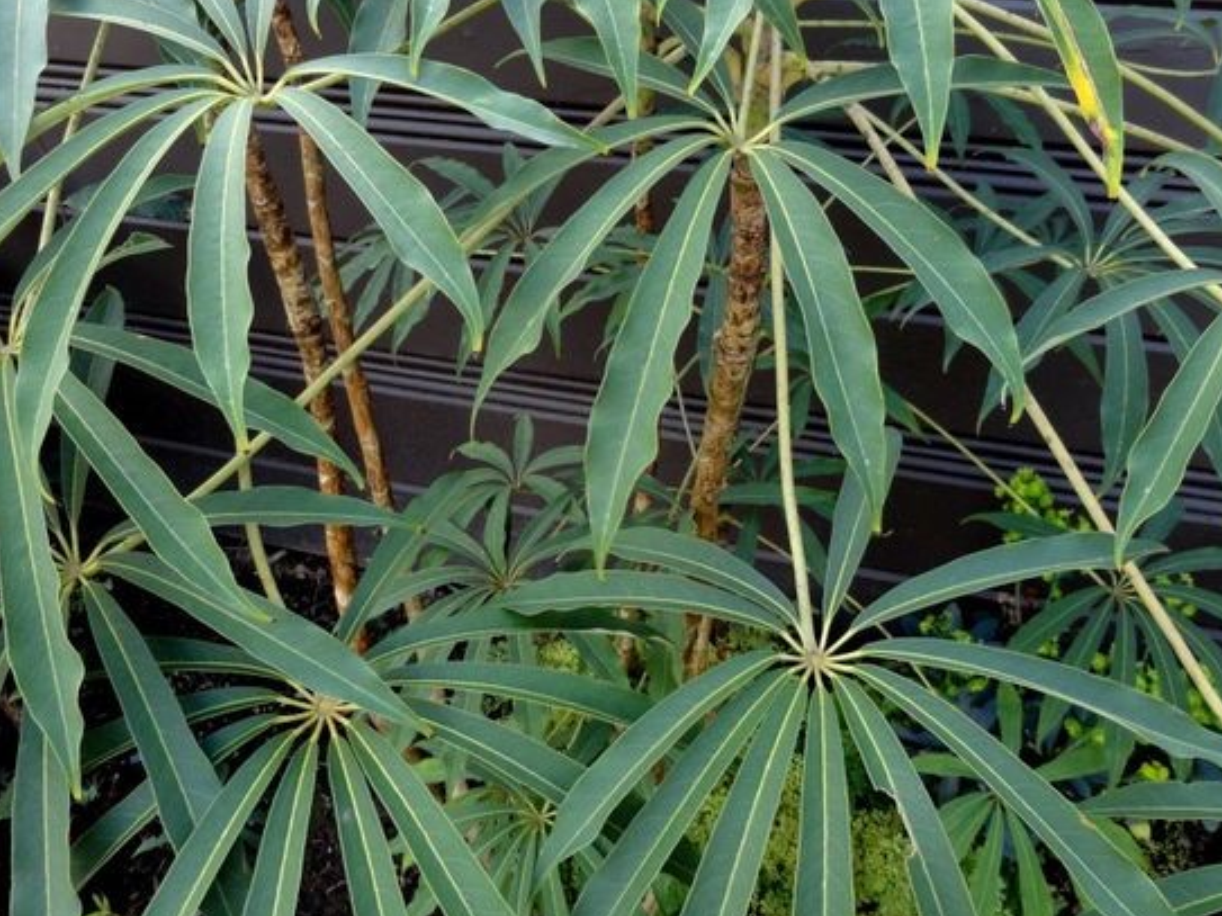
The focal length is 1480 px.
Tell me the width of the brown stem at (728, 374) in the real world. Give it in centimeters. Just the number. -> 2.1
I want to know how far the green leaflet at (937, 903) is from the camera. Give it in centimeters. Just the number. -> 61.9
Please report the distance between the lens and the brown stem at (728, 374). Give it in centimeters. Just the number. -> 76.5
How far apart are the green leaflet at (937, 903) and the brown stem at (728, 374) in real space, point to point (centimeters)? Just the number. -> 28.4
